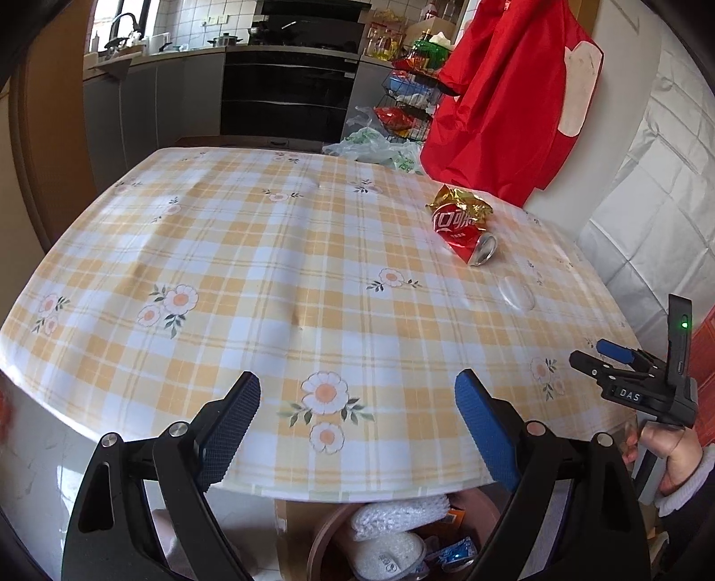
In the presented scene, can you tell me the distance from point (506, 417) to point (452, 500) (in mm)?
338

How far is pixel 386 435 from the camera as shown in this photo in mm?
201

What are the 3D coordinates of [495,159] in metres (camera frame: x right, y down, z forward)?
(0.332, -0.327, 0.533)

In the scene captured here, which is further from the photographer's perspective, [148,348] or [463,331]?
[463,331]

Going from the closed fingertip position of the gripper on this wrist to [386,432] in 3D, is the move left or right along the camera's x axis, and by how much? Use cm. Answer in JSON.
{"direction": "right", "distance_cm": 2.5}

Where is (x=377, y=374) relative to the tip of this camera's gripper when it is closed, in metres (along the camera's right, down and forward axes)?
(0.019, 0.034, 0.106)

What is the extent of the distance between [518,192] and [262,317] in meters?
0.67

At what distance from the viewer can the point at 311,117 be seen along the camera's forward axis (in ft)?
5.21

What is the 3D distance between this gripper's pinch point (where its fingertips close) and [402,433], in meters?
0.11

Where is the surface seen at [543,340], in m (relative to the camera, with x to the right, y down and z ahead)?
(0.263, 0.061, 0.318)

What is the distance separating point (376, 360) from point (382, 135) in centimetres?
127.5

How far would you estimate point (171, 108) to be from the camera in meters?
1.19

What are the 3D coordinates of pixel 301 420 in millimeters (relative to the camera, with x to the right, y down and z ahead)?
(-42, 95, 195)

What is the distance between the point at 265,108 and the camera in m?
1.49

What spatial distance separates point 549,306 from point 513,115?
0.42m

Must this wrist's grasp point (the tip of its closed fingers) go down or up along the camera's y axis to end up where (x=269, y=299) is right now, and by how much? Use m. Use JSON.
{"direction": "up", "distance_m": 0.033}

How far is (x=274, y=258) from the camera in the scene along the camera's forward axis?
0.30 m

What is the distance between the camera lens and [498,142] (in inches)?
19.48

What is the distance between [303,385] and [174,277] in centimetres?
18.3

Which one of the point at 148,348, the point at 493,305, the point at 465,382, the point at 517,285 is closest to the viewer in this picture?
the point at 465,382

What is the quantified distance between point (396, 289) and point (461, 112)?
47.9 cm

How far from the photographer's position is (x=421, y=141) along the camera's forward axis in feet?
3.94

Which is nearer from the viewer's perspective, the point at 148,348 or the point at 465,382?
the point at 465,382

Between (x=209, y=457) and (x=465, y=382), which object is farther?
(x=465, y=382)

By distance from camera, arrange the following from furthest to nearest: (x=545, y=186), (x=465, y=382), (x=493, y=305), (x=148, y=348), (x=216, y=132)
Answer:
1. (x=216, y=132)
2. (x=545, y=186)
3. (x=493, y=305)
4. (x=148, y=348)
5. (x=465, y=382)

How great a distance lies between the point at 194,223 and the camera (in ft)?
1.03

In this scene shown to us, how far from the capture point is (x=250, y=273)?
0.28 meters
